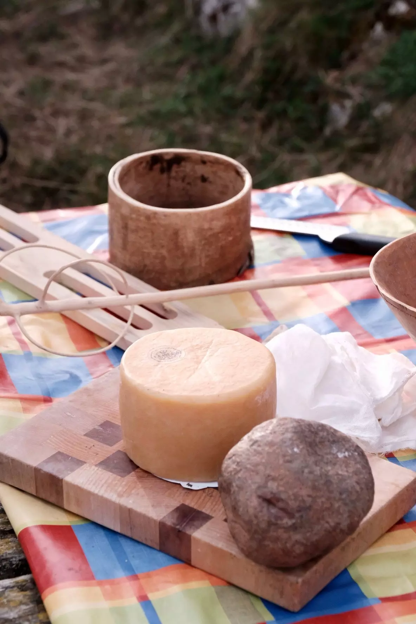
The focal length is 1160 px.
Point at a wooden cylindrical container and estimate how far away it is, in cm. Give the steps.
Location: (180, 218)
Endpoints: (108, 200), (249, 235)
Size in pixels = √((249 - 108)² + (235 - 200)²) = 145 px
Physical size ≈ 15.9 cm
Distance from the camera = focal length · physical size / size in pixels = 1160 · 15.9 / 145 = 127.2 cm
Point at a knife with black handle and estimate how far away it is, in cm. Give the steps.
Location: (327, 234)
Endpoints: (252, 219), (393, 240)
Size in pixels = √((393 - 252)² + (240 - 219)²) = 143 px
Physical size ≈ 17.0 cm
Distance from the camera = focal length · physical size / size in pixels = 1160 · 17.0 / 143 = 137.9 cm
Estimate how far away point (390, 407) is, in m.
1.031
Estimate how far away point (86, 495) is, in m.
0.913
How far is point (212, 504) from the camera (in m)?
0.904
